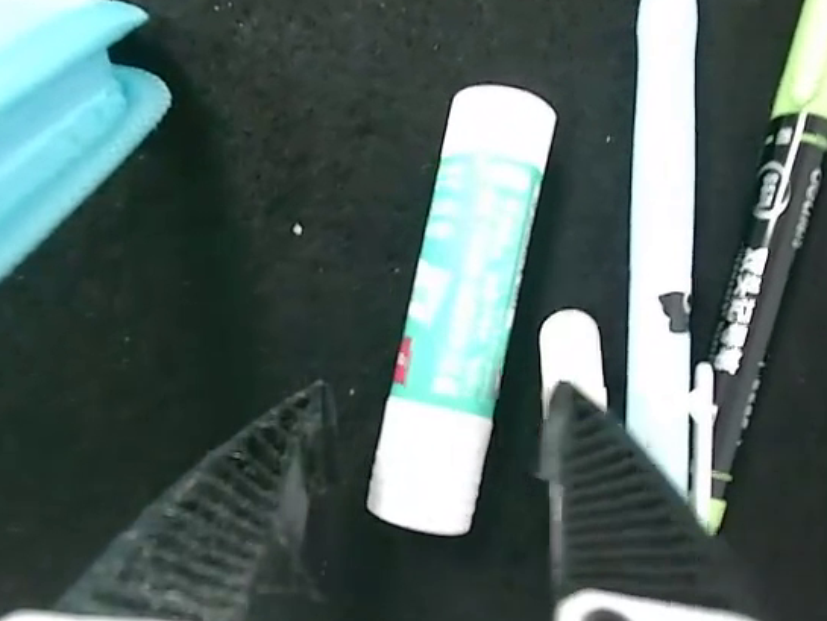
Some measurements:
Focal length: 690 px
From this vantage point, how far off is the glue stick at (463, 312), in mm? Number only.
131
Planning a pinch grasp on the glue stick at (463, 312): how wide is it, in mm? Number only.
21
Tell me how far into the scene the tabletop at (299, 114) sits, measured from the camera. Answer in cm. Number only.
15
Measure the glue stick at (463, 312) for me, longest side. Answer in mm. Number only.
88
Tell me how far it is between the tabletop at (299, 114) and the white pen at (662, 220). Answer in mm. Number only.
81
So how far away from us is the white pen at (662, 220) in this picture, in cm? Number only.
14
